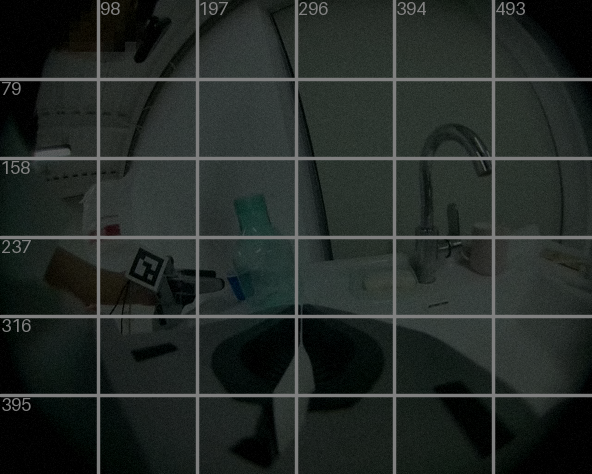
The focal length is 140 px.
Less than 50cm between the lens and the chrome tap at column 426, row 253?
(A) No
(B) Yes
B
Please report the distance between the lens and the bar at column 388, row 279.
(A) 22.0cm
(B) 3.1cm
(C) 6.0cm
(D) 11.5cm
A
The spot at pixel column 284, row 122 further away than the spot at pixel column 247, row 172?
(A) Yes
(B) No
B
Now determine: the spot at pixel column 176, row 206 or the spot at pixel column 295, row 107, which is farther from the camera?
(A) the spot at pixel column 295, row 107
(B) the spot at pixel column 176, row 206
B
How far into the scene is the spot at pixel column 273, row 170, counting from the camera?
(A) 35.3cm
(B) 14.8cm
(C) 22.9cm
A
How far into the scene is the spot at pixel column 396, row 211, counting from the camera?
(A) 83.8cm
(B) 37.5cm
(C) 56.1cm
B
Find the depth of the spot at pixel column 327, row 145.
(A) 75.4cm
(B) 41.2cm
B
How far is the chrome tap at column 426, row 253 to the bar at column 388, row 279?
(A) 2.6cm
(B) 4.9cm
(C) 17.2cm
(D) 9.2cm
D
